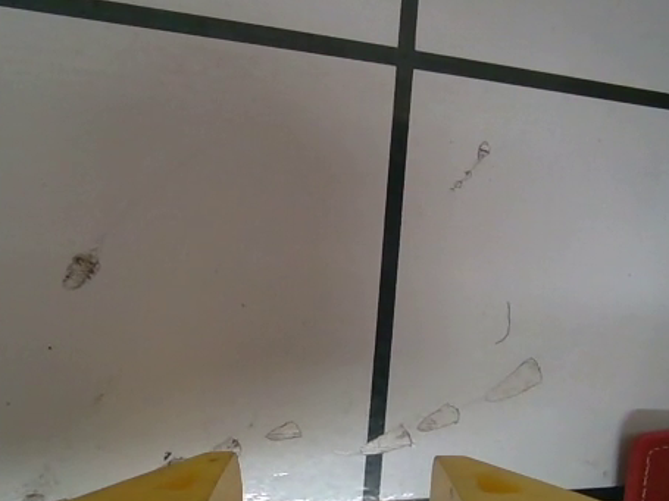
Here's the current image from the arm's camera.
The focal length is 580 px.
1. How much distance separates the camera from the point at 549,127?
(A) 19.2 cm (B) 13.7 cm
(B)
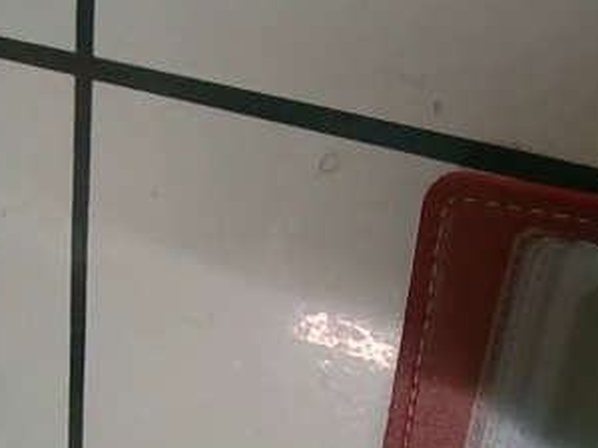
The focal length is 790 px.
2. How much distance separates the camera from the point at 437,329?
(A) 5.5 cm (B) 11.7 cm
(B)
